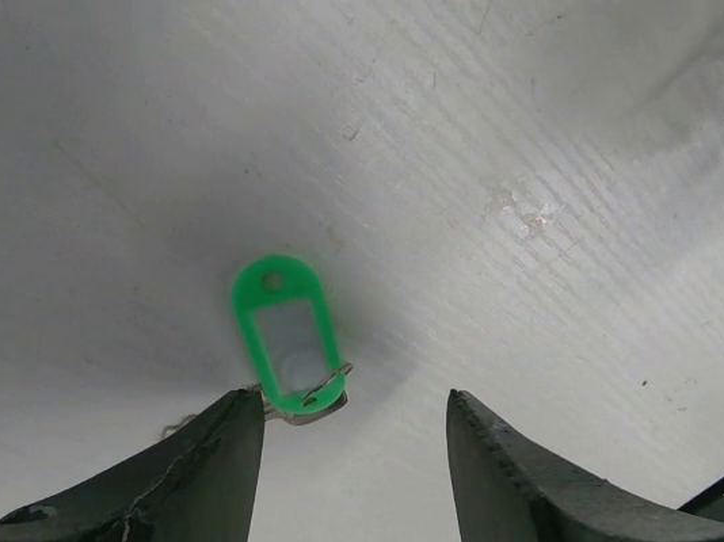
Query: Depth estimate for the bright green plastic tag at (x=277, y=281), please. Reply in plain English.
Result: In this image, the depth of the bright green plastic tag at (x=277, y=281) is roughly 5.5in.
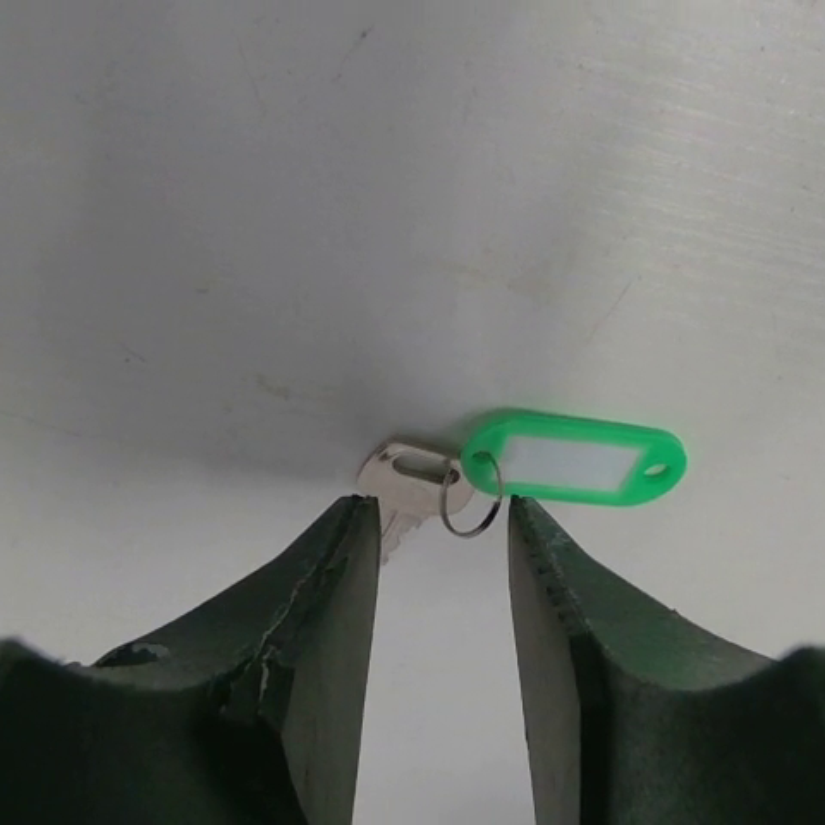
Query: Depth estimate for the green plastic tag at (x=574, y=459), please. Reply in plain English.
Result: In this image, the depth of the green plastic tag at (x=574, y=459) is roughly 6.3in.
